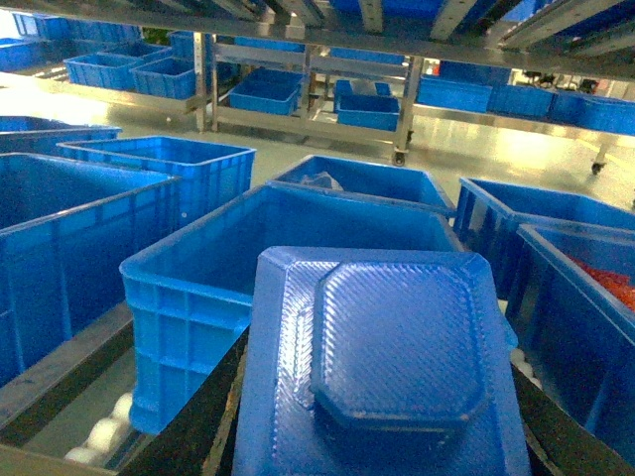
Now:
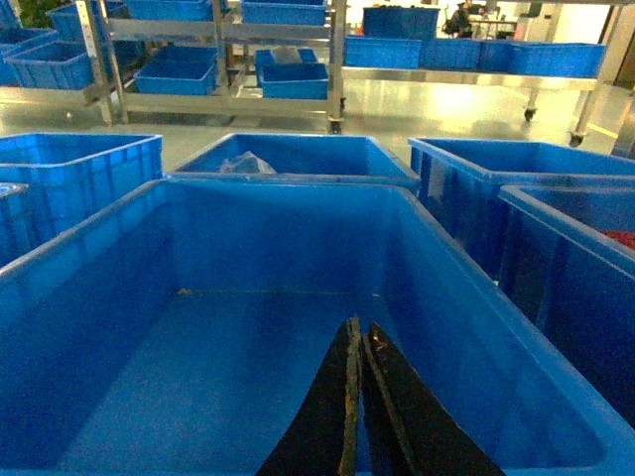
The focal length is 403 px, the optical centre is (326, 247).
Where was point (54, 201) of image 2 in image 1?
[182, 190]
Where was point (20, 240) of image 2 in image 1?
[170, 212]
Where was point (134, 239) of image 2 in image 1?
[246, 222]
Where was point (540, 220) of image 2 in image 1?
[538, 251]
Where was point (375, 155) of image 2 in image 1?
[427, 187]
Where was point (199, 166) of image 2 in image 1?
[287, 178]
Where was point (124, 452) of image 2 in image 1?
hidden
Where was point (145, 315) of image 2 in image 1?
[242, 277]
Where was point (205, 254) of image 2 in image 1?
[286, 243]
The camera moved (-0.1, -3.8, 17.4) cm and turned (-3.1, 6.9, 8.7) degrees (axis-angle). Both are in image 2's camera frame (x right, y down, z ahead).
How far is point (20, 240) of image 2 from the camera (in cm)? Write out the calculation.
Same point in image 1: (170, 212)
Lens distortion: small
With the camera's turn undone = (170, 212) rotated by (3.1, -6.9, -8.7) degrees = (105, 217)
Shift in x = 105 - 20 = 85 px
Pixels from centre = 105 - 326 = -221 px
Depth = (focal length * move right - pixels from centre * move ahead) / shift = (403 * (-0.1) - (-221) * 17.4) / 85 = (-40.3 - (-3845.4)) / 85 = 3805.1 / 85 = 44.8 cm
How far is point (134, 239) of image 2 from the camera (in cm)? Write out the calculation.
Same point in image 1: (246, 222)
Lens distortion: small
With the camera's turn undone = (246, 222) rotated by (3.1, -6.9, -8.7) degrees = (189, 216)
Shift in x = 189 - 134 = 55 px
Pixels from centre = 189 - 326 = -137 px
Depth = (focal length * move right - pixels from centre * move ahead) / shift = (403 * (-0.1) - (-137) * 17.4) / 55 = (-40.3 - (-2383.8)) / 55 = 2343.5 / 55 = 42.6 cm
